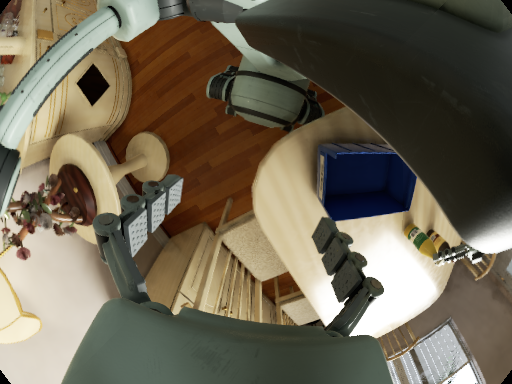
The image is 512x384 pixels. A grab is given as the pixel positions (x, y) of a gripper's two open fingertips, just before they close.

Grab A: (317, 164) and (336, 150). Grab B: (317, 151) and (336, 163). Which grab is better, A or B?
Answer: B

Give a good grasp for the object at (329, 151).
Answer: [[313, 159], [329, 162]]

